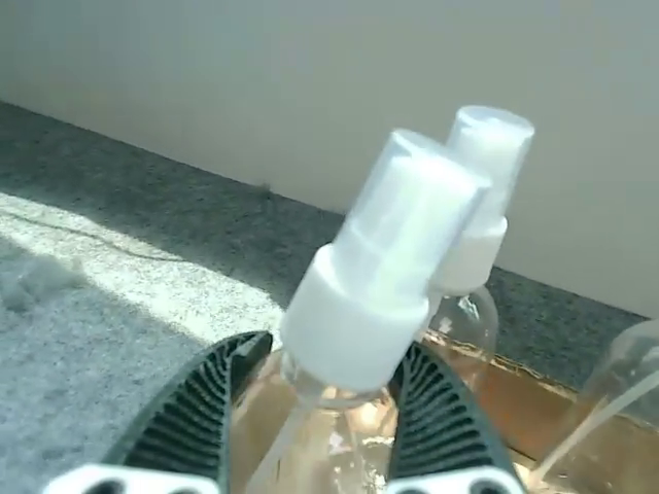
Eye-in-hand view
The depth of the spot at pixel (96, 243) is 28 cm.
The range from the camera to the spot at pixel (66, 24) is 36 cm.
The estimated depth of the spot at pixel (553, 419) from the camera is 18 cm.
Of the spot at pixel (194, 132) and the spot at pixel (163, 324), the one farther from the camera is the spot at pixel (194, 132).
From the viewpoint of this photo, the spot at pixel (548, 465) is 16 cm away.
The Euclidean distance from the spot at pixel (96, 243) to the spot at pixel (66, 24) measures 21 cm.
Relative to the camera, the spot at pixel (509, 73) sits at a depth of 26 cm.
